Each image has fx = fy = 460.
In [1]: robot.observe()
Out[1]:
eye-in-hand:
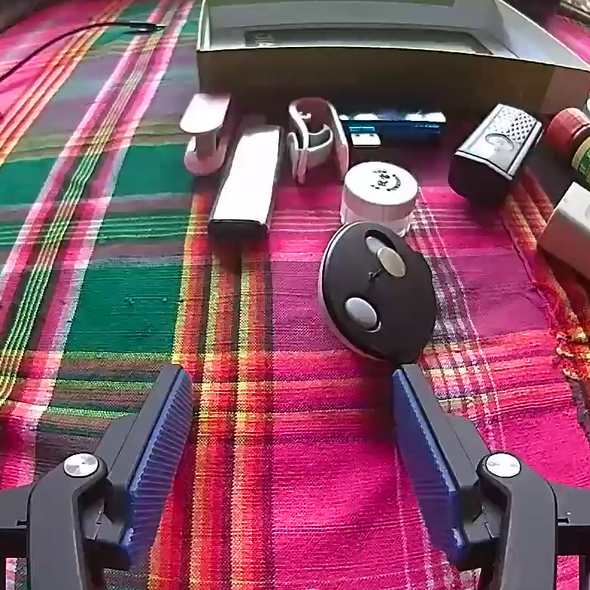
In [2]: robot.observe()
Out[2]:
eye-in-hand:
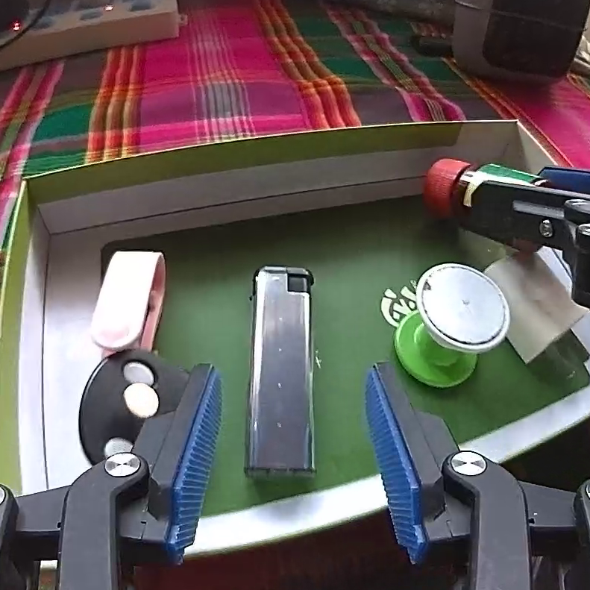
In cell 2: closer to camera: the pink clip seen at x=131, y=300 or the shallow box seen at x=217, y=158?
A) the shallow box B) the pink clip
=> B
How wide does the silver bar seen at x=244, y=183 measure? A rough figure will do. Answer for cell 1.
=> 2 centimeters.
